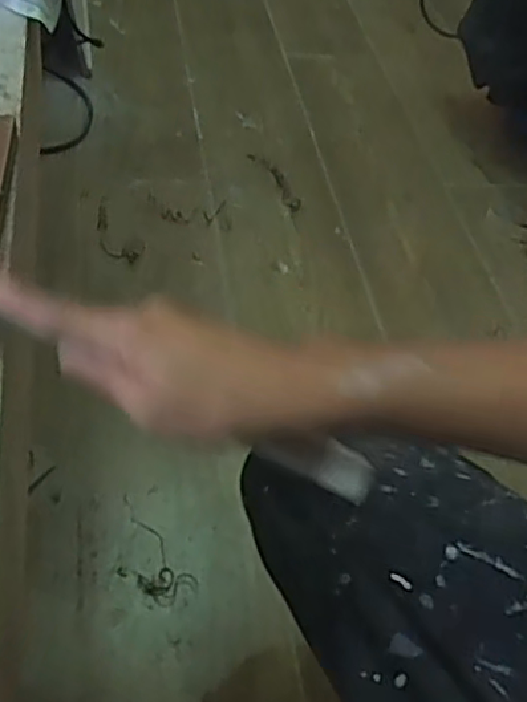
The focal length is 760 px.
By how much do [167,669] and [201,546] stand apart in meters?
0.119

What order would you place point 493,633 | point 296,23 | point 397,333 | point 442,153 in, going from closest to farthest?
1. point 493,633
2. point 397,333
3. point 442,153
4. point 296,23

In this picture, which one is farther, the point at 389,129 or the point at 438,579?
the point at 389,129

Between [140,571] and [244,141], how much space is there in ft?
2.394

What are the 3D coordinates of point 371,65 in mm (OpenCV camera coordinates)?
(216, -571, 1469)

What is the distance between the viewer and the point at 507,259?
1168mm

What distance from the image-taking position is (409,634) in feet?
1.527

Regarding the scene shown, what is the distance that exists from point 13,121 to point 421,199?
840 mm

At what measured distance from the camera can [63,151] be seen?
1.116m

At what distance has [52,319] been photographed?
0.412 metres

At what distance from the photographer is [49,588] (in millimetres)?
752

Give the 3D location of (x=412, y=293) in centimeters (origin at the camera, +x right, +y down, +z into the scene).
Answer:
(20.9, -8.2, 106.9)

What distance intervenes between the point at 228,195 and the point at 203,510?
50.2 centimetres

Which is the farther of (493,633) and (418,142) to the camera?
(418,142)

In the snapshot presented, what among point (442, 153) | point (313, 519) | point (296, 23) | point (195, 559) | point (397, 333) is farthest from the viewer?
point (296, 23)

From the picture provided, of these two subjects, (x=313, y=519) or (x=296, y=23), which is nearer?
(x=313, y=519)

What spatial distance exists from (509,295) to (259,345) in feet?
2.568

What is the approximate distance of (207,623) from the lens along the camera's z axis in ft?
2.518

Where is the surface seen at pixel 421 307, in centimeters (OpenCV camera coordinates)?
(21.9, -6.3, 105.5)

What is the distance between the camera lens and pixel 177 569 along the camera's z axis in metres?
0.786

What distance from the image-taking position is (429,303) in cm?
105.9

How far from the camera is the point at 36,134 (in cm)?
105.4

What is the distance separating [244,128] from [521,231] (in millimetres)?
483
